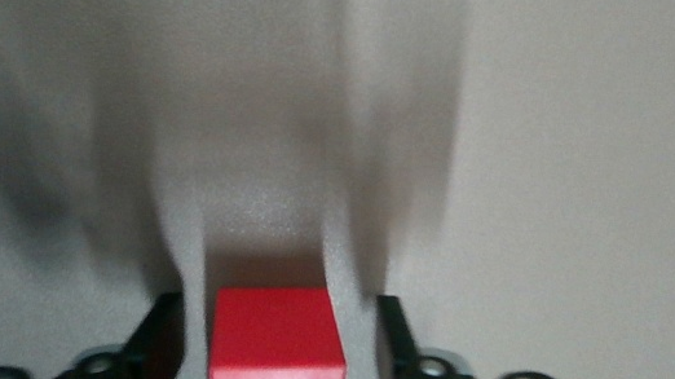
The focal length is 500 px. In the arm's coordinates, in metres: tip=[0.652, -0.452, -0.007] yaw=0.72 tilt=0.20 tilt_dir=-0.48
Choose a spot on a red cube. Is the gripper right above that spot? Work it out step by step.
Red cube: at (277, 361)
Going straight down, the gripper lands at: (280, 339)
Offset right in the picture: about -0.001 m
Offset up in the picture: about 0.021 m, after correcting for the viewing angle (in raw pixels, the point is below the landing spot)
Picture right, in the arm's axes = (cos(yaw), sin(yaw)) = (cos(0.72), sin(0.72)) = (0.752, 0.659)
Picture up, in the arm's axes = (-sin(yaw), cos(yaw)) = (-0.659, 0.752)
Move = offset right * picture right + offset up * picture up = -0.001 * (0.752, 0.659) + 0.021 * (-0.659, 0.752) = (-0.015, 0.015) m
New position = tip + move = (0.652, -0.452) + (-0.015, 0.015) = (0.637, -0.437) m
Distance to move = sqrt((-0.015)^2 + 0.015^2) = 0.021 m
Lined up (within 0.02 m)? 0.021 >= 0.02, so no
